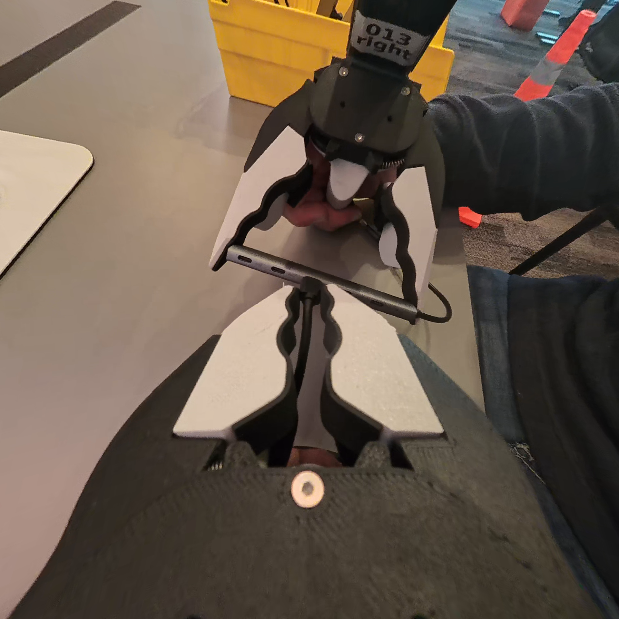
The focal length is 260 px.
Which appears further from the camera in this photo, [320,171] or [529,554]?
[320,171]

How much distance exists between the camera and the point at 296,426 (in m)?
0.19

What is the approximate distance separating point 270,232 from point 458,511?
0.26 m

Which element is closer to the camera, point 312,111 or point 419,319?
point 312,111

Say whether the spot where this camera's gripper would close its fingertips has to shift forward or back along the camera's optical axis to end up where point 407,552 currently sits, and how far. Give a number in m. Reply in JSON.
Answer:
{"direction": "back", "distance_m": 0.101}

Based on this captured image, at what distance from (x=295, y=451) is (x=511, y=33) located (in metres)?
4.70

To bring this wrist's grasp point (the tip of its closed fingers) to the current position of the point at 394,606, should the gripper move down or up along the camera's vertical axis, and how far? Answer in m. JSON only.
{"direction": "down", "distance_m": 0.053}

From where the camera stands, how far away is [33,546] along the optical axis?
14.5cm

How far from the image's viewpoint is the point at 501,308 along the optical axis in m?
0.30

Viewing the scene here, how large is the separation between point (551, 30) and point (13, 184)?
17.289ft

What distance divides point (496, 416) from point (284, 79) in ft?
1.51

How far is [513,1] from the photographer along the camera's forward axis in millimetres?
2913

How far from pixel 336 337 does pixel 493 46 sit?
162.34 inches

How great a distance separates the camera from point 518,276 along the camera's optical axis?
0.34m

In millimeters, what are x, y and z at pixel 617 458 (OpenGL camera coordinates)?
(221, -107, -186)

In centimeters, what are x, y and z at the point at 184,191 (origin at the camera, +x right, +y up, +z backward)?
(-13.5, 12.7, -27.9)

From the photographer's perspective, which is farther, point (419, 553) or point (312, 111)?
point (312, 111)

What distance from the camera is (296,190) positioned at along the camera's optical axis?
191 millimetres

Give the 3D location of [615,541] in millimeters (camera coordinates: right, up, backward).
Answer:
(208, -158, -177)

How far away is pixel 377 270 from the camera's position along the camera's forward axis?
0.855ft

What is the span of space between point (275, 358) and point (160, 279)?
0.19 meters

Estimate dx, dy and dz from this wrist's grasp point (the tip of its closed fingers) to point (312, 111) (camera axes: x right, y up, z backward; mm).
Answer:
(1, 112, -18)

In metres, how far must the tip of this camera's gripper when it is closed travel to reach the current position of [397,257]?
0.07

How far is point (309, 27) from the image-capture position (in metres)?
0.28

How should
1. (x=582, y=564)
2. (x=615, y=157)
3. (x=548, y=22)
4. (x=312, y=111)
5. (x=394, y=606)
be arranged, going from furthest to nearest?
(x=548, y=22), (x=615, y=157), (x=582, y=564), (x=312, y=111), (x=394, y=606)

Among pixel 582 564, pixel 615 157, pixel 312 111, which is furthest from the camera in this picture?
pixel 615 157

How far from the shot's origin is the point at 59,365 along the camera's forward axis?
18.8 centimetres
